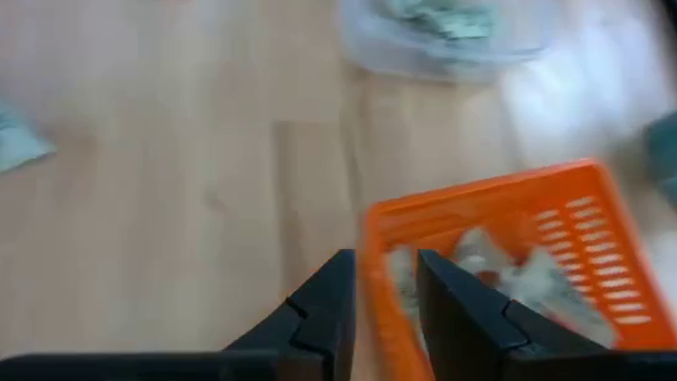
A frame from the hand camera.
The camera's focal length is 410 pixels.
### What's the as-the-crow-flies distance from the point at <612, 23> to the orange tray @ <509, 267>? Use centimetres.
29.5 centimetres

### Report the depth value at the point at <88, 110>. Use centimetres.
21.6 centimetres

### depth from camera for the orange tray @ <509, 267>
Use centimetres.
23.0 centimetres

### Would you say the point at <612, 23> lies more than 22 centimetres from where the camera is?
Yes

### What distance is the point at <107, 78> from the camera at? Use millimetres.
224 millimetres

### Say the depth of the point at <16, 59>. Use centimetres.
21.5 centimetres

